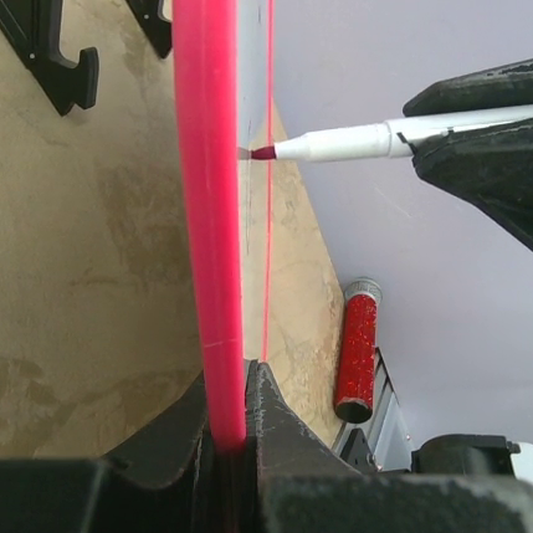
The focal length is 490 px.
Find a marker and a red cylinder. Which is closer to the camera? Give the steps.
Marker: at (391, 138), depth ≈ 12.0 cm
Red cylinder: at (353, 399), depth ≈ 50.8 cm
Depths: 12.0 < 50.8
Answer: marker
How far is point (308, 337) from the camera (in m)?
0.509
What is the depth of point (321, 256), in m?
0.623
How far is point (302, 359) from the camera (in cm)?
47.9
